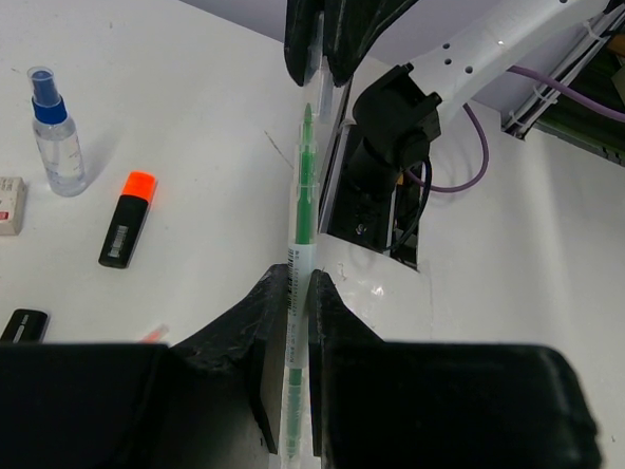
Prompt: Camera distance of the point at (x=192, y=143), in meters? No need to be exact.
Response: 0.49 meters.

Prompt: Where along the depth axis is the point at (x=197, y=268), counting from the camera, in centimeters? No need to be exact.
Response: 40 centimeters.

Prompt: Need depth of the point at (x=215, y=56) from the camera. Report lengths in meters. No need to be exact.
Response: 0.59 meters.

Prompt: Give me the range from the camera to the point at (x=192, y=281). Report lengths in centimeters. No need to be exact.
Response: 39 centimeters.

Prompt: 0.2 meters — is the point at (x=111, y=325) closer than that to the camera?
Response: No.

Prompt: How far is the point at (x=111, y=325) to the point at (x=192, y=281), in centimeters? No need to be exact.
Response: 8 centimeters.

